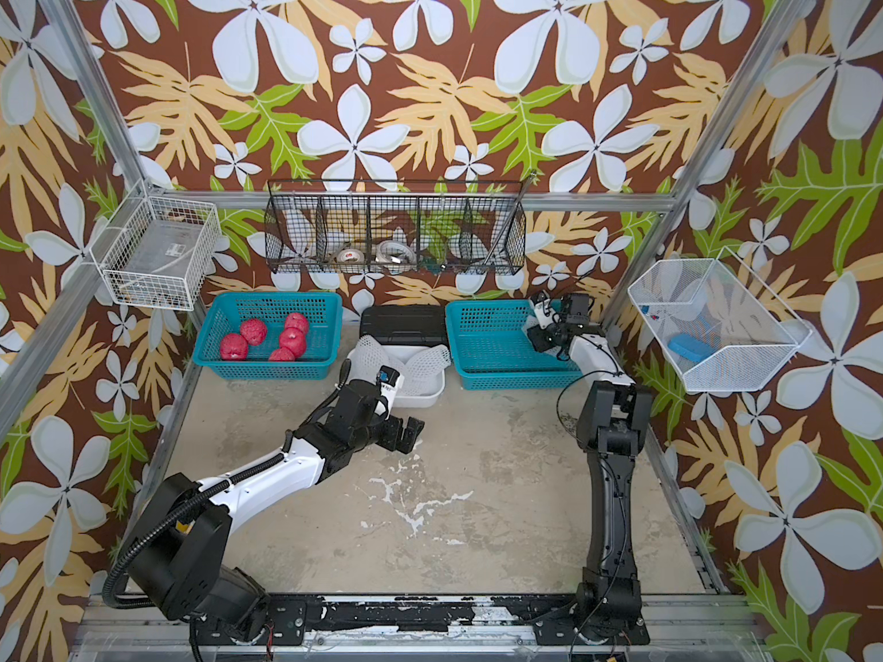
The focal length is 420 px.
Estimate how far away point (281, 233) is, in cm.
99.7
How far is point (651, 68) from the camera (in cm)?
77.1
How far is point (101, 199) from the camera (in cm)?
81.4
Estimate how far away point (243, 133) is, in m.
0.854
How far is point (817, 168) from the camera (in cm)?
64.9
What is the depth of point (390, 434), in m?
0.763
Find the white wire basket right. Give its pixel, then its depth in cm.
(712, 320), 85.5 cm
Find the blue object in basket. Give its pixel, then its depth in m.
(691, 347), 0.818 m
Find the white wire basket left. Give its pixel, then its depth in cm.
(155, 253), 86.6 cm
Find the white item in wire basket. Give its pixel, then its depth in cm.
(386, 249), 100.8 cm
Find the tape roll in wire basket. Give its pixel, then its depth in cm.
(346, 255), 97.8 cm
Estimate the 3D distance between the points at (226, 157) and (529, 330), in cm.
81.0
